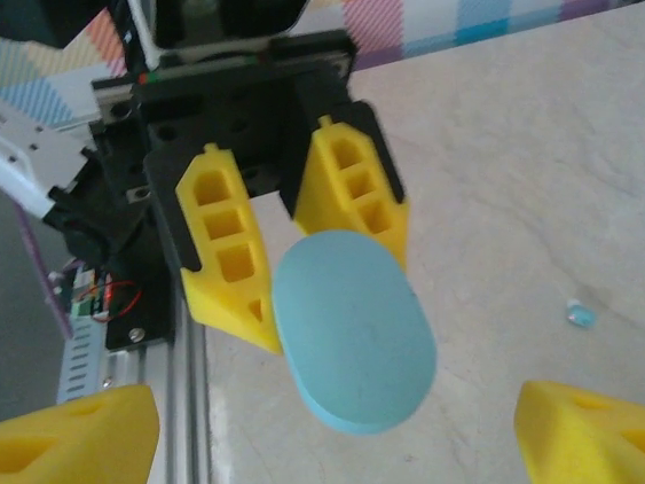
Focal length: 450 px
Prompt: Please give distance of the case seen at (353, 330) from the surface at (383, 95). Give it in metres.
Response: 0.550 metres.

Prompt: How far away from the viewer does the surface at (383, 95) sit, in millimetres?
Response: 618 millimetres.

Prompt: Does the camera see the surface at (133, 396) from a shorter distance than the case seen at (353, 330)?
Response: Yes.

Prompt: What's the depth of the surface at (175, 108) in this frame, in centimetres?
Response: 14.3 centimetres.

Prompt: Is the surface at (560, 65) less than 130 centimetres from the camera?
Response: Yes.

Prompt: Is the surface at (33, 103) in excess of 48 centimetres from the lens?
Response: Yes.

